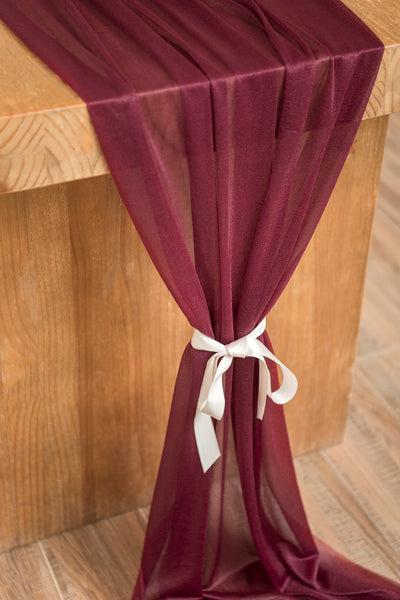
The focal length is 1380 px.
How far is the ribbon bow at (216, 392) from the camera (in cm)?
168.8
